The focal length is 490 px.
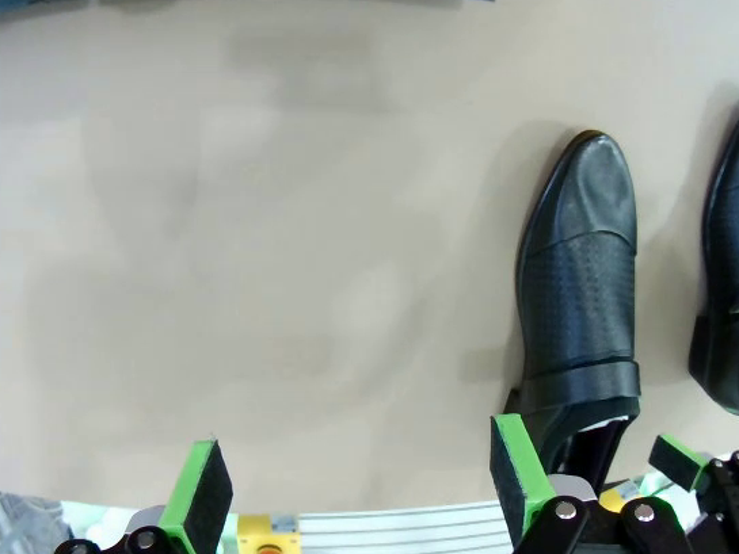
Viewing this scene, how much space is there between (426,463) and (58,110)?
37.6 centimetres

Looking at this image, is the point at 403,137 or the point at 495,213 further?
the point at 495,213

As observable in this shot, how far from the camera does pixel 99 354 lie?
1.012ft

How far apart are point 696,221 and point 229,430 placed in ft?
1.341

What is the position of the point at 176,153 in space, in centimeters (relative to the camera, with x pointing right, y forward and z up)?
(-11.5, 27.4, 7.5)

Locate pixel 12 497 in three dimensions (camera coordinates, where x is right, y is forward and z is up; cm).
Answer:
(-134.8, 137.2, -82.3)

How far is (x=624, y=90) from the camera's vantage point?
298mm

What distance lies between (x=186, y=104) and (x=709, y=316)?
0.437 meters

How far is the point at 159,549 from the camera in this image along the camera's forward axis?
8.5cm

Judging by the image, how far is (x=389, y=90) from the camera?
0.280 m

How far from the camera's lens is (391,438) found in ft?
1.206

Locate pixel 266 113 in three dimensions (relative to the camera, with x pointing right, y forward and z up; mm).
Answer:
(-60, 274, 97)

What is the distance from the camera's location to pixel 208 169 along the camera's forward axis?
0.919 ft

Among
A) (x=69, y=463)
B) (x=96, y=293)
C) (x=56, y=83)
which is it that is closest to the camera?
(x=56, y=83)

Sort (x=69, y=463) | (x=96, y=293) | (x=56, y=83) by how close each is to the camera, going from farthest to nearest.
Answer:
(x=69, y=463)
(x=96, y=293)
(x=56, y=83)

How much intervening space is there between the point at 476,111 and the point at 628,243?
13.2cm

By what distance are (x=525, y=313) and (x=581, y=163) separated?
108mm

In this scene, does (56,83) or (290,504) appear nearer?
(56,83)

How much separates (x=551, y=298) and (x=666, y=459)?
0.416ft

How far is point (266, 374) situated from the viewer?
332 millimetres

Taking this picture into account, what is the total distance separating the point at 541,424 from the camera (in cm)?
29.7

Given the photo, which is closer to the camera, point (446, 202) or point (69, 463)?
point (446, 202)

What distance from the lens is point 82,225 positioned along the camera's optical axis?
0.278 m
